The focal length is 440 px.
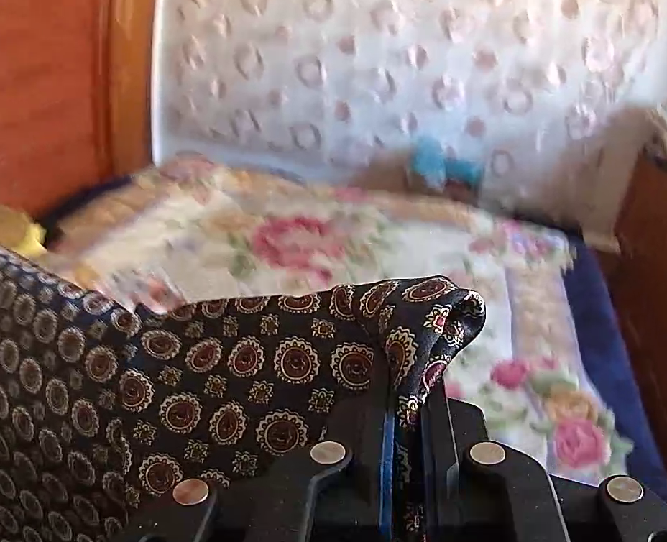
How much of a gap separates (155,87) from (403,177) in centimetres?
135.8

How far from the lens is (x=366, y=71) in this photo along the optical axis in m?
1.763

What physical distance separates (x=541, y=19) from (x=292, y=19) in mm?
1052

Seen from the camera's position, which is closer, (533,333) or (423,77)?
(533,333)

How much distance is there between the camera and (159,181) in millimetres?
1244

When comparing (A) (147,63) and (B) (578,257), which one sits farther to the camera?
(A) (147,63)

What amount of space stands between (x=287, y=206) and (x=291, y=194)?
81 millimetres

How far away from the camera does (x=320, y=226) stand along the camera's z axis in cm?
114.3

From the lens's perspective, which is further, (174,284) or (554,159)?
(554,159)

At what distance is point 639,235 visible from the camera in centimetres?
146.3

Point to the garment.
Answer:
(49, 376)

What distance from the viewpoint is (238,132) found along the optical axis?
6.740 feet

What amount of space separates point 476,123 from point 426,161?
270mm

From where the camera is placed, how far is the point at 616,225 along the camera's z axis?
5.507 ft

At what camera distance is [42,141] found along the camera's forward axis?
3.229 ft

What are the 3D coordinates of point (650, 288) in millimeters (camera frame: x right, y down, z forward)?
(1122, 76, 1305)

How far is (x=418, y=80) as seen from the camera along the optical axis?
1.729m

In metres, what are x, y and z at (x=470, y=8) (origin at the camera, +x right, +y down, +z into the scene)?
(0.512, -1.057, 1.508)
